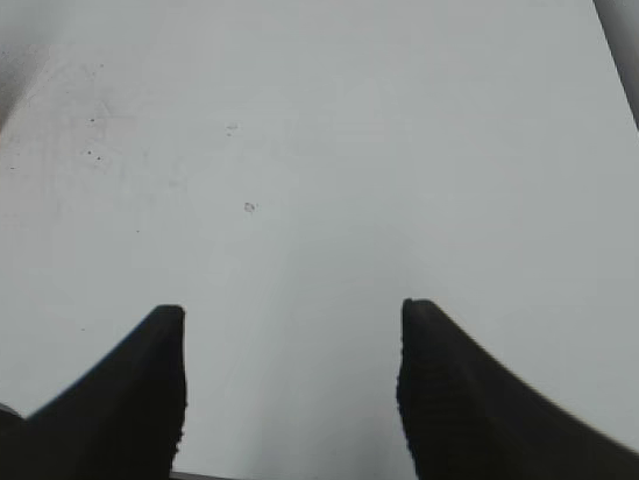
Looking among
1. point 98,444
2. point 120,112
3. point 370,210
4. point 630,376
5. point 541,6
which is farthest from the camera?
point 541,6

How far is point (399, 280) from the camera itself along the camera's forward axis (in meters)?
0.393

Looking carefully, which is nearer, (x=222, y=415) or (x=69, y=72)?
(x=222, y=415)

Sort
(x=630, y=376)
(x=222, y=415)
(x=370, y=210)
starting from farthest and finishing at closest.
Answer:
1. (x=370, y=210)
2. (x=630, y=376)
3. (x=222, y=415)

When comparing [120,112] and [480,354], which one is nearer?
[480,354]

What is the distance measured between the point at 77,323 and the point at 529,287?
0.978 ft

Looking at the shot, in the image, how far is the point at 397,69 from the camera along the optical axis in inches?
20.70

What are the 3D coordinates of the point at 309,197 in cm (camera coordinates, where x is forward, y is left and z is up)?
(42.8, 0.8, 3.2)

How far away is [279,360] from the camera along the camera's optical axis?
13.84 inches

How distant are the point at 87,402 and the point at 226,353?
27.5 cm

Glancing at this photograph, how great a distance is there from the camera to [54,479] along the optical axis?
0.209ft

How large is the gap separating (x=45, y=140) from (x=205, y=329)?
208 millimetres

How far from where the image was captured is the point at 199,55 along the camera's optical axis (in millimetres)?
512

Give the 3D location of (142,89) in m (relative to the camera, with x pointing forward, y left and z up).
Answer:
(0.480, 0.150, 0.128)

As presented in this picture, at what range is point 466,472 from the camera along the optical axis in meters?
0.084

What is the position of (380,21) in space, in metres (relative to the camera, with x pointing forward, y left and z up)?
(0.567, -0.060, 0.217)

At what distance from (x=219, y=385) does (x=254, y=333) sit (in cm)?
3.9

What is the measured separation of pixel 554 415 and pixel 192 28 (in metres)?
0.528

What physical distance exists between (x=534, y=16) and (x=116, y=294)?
19.46 inches

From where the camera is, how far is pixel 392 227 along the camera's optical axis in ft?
1.375

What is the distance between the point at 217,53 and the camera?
0.516 m

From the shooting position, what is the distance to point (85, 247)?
0.385 metres

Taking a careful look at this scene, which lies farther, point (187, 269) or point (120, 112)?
point (120, 112)
